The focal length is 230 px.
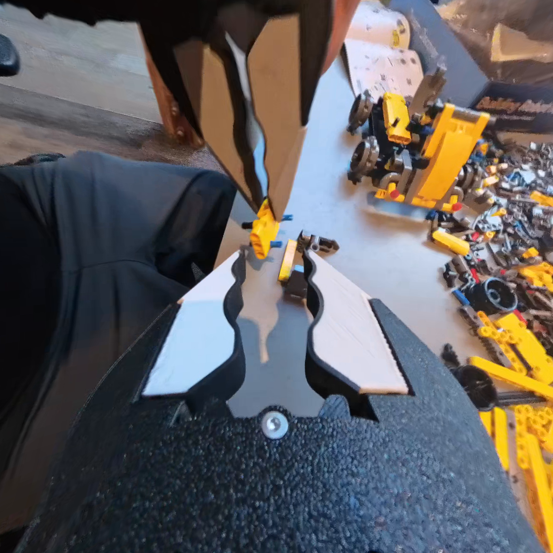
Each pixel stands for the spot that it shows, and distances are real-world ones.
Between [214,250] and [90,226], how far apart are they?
0.641 feet

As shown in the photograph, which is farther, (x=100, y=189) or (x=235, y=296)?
(x=100, y=189)

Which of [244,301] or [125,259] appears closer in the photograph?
[244,301]

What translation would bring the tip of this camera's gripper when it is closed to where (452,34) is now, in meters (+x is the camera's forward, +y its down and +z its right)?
(0.158, -0.309, 0.237)

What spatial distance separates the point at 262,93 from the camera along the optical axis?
0.382 ft

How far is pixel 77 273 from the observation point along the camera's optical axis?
26.0cm

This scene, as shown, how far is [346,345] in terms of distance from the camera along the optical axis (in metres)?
0.076

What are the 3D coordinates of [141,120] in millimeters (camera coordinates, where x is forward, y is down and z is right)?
(1161, -779, -674)

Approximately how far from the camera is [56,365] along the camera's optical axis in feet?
0.714

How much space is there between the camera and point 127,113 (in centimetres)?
116.8

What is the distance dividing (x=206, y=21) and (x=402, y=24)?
1.531 ft

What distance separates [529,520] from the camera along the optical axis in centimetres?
15.2

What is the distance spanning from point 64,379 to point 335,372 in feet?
0.888

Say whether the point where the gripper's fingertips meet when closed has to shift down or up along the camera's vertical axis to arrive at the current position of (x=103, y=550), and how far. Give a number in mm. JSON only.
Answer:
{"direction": "down", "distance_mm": 57}

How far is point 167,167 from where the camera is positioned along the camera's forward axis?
394mm

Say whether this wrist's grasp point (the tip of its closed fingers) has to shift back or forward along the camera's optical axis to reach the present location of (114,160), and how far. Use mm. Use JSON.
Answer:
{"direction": "forward", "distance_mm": 205}

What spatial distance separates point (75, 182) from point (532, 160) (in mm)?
619

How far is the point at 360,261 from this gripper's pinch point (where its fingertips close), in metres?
0.099

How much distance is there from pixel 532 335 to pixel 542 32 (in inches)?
16.34

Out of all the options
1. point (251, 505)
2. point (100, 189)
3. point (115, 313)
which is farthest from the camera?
point (100, 189)

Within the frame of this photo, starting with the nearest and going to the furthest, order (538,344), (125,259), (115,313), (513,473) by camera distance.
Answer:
(513,473)
(538,344)
(115,313)
(125,259)

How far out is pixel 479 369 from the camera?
0.552 feet

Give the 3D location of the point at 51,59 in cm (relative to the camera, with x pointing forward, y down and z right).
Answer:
(124.4, -116.5, -120.5)

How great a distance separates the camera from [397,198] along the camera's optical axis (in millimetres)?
221

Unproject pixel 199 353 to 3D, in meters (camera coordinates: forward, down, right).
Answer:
(0.072, 0.024, -0.024)

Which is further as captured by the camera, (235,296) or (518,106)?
(518,106)

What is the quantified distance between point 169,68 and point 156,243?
0.254 m
